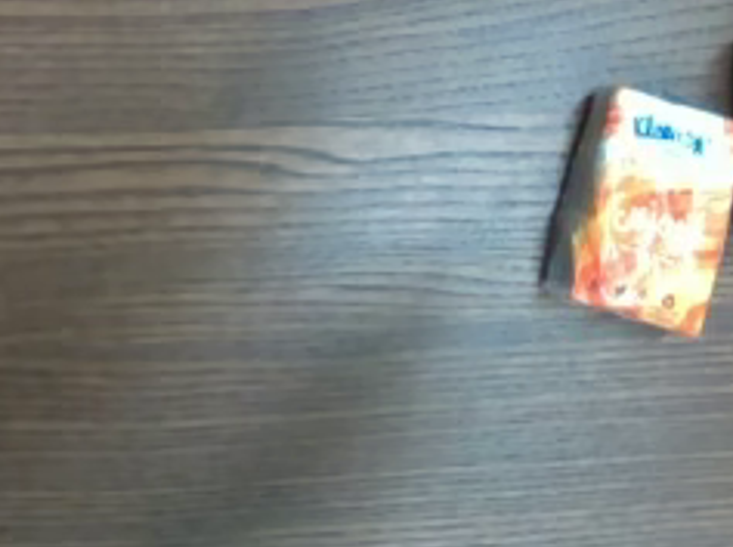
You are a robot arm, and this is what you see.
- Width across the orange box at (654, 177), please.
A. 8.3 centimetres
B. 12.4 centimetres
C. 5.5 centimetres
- C. 5.5 centimetres
